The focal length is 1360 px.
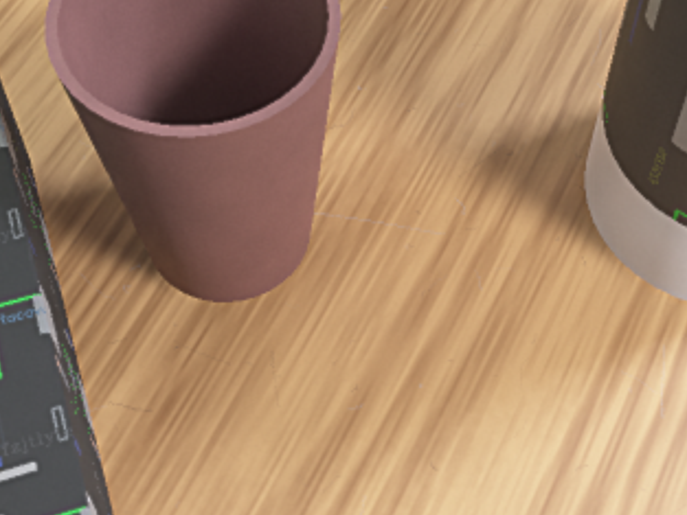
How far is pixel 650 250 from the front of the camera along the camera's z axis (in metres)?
0.411

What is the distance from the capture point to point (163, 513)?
1.290ft

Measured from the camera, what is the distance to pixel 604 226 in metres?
0.428

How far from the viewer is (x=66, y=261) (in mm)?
432
